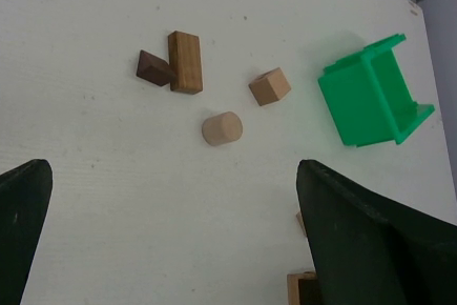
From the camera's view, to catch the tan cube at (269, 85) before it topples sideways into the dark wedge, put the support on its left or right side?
Left

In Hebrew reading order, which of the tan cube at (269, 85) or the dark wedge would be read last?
The dark wedge

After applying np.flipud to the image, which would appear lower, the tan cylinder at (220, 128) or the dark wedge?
The dark wedge

